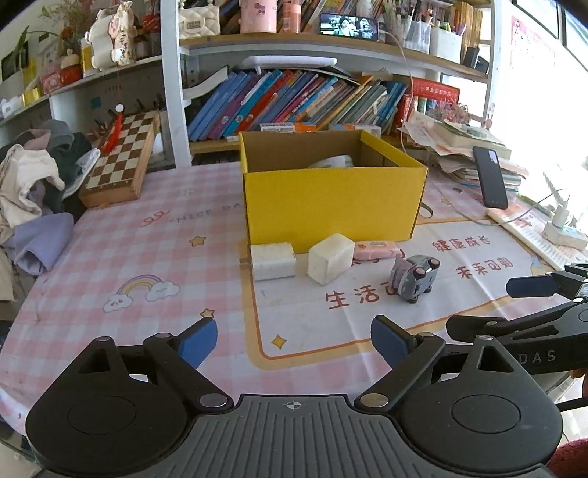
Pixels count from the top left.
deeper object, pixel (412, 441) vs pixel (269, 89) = pixel (269, 89)
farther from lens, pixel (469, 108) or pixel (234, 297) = pixel (469, 108)
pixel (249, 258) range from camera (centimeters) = 34.7
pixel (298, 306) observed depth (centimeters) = 28.6
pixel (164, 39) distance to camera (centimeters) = 41.8
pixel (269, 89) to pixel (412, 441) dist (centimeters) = 75.1
